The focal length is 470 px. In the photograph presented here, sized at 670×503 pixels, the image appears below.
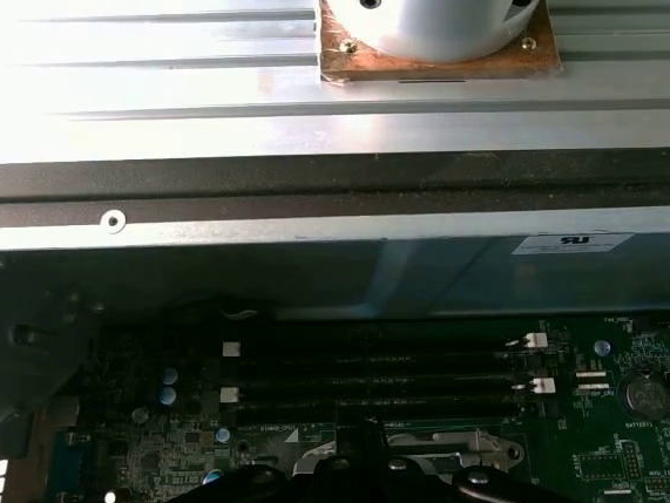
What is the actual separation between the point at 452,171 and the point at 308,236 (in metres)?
0.032

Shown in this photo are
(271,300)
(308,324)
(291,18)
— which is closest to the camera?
(271,300)

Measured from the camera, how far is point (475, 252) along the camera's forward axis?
0.142 meters

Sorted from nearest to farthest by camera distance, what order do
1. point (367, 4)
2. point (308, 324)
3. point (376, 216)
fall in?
point (376, 216), point (308, 324), point (367, 4)

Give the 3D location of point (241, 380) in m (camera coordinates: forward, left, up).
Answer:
(0.218, 0.044, -0.061)

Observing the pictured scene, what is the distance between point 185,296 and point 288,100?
0.538ft

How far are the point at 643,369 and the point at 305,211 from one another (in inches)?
8.60

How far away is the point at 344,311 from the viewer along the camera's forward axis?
0.225m

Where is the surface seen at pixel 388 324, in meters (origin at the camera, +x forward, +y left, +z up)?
(0.235, -0.027, -0.037)

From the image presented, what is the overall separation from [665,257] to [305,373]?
15.5cm

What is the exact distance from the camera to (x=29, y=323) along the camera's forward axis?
0.494ft

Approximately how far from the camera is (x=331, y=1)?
1.017ft

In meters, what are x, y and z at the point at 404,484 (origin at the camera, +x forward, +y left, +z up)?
(0.102, -0.015, -0.052)

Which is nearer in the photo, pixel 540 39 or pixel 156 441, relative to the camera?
pixel 156 441

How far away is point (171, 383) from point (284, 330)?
59 millimetres

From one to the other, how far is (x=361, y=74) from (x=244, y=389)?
0.208 m

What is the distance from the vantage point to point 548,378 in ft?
0.744

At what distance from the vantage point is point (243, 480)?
0.103 meters

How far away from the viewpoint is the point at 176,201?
0.093m

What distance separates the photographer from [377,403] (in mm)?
221

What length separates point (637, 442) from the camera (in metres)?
0.219

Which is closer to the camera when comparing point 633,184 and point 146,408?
point 633,184

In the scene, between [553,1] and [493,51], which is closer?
[493,51]
